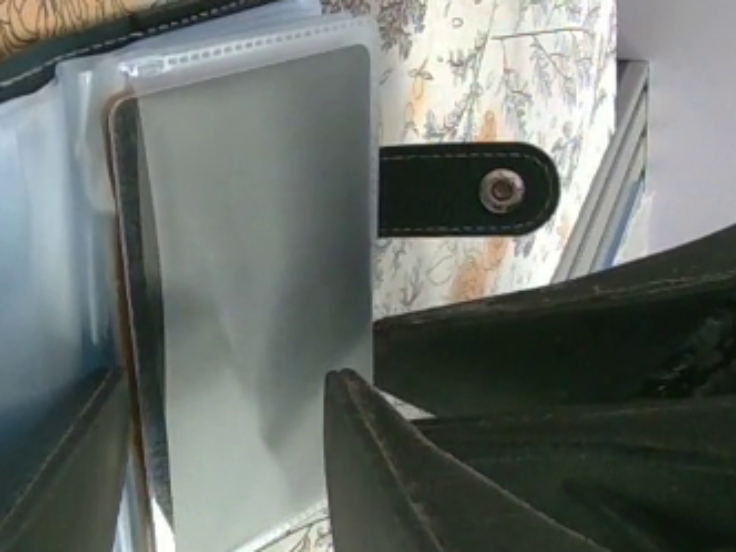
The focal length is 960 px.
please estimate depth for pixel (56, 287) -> About 12.7 cm.
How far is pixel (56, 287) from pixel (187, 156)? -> approx 2.9 cm
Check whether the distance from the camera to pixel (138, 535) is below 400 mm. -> Yes
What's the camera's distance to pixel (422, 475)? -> 9.8 cm.
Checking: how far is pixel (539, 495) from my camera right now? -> Pixel (539, 495) sits about 16.5 cm away.
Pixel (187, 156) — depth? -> Approximately 14.1 cm.
